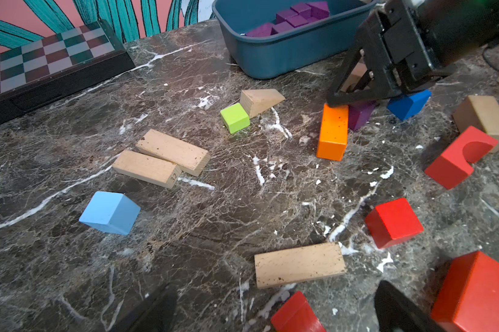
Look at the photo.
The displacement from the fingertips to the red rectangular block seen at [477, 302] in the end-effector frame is 0.140m to the right, 0.049m down and 0.027m forward.
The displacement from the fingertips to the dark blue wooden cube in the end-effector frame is 0.163m to the right, 0.050m up and 0.199m forward.
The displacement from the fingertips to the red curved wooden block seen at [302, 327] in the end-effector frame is 0.021m to the right, 0.072m down and 0.024m forward.
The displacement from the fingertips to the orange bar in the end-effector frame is 0.065m to the right, 0.025m up and 0.159m forward.
